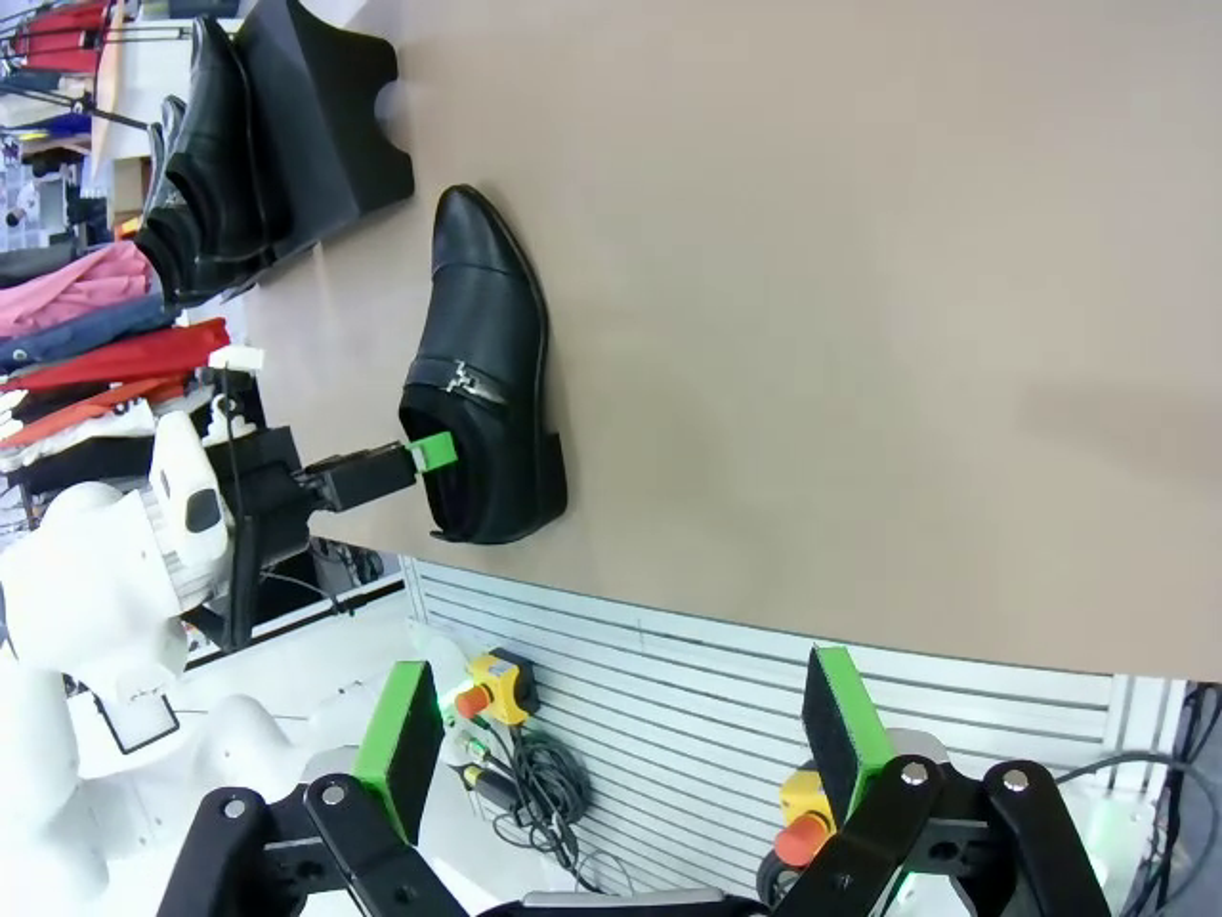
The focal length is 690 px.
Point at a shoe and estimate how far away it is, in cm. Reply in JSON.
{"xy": [472, 386], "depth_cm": 47.3}
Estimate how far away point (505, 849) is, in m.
1.084
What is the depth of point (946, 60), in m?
0.268
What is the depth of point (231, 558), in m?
0.396
